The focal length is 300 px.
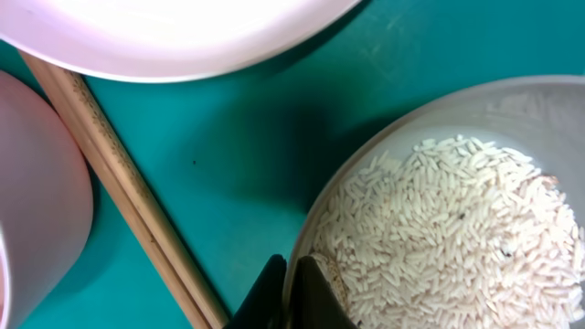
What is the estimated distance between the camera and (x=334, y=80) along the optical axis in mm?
106

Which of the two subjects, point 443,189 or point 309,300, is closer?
point 309,300

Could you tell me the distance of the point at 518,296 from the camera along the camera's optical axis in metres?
0.107

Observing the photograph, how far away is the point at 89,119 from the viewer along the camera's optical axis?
11.0 centimetres

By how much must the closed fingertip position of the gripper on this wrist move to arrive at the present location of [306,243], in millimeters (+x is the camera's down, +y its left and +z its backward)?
(-6, -6, -11)

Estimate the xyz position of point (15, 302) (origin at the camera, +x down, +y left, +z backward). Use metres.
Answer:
(0.040, 0.078, -0.084)

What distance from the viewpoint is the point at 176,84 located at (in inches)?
4.37

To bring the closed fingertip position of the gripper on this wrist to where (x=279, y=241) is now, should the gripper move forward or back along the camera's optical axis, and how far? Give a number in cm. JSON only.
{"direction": "forward", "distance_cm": 2.8}

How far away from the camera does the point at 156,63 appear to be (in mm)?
95

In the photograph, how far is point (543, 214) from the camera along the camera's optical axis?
104mm

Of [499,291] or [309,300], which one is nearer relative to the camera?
[309,300]

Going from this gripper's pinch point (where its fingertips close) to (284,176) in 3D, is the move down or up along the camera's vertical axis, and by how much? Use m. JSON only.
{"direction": "up", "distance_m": 0.029}

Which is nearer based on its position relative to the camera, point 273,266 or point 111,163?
point 273,266

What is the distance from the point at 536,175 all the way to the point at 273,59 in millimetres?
101

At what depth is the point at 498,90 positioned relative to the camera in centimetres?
9.6

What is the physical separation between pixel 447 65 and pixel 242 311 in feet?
0.329

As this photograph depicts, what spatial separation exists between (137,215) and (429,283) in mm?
115

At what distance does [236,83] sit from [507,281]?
0.401ft

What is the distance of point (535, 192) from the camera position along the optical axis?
0.103m

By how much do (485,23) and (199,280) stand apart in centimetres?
14.5

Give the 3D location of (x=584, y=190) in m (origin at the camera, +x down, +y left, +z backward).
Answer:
(0.009, -0.101, -0.101)

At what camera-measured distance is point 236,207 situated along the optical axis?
12.1 cm

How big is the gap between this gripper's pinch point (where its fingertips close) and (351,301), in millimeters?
33

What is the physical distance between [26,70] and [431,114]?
0.150m

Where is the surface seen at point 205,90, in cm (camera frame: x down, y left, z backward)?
(-2.7, 3.2, -11.1)
